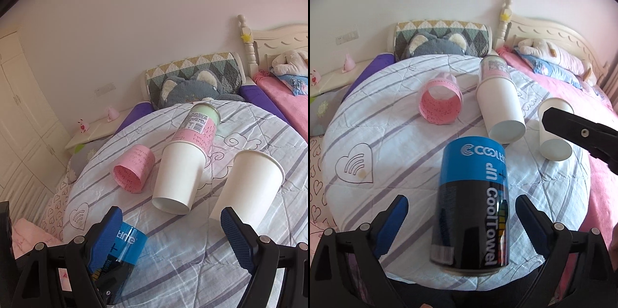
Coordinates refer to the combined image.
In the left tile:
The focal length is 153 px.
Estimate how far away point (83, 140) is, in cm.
128.1
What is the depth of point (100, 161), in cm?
37.8
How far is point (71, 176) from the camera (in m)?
1.157
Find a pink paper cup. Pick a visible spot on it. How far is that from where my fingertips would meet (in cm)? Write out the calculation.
Where the fingertips would meet: at (172, 211), depth ≈ 12.9 cm
Pink paper cup: at (133, 171), depth ≈ 23.2 cm
Ahead = object depth − fingertip depth = 23.2 − 12.9 = 10.3 cm
Right of the fingertips ≈ -5.8 cm
Down from the fingertips ≈ -3.4 cm
Distance = √(ahead² + right² + down²) = √(10.3² + (-5.8)² + (-3.4)²) = 12.3 cm
